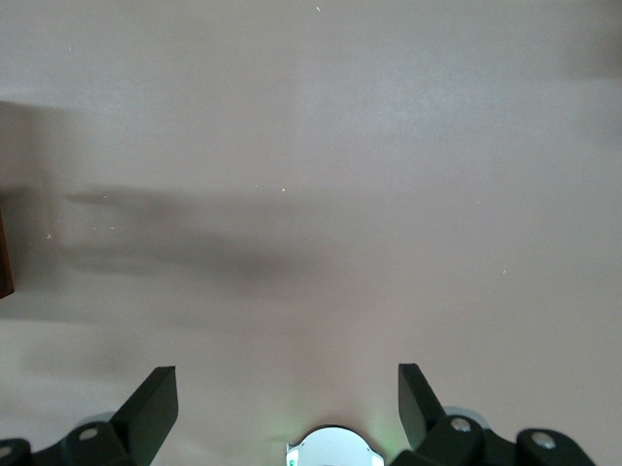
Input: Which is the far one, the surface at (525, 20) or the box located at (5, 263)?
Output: box located at (5, 263)
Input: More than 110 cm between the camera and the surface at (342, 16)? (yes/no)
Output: no
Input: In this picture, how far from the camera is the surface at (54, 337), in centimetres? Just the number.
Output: 72.4
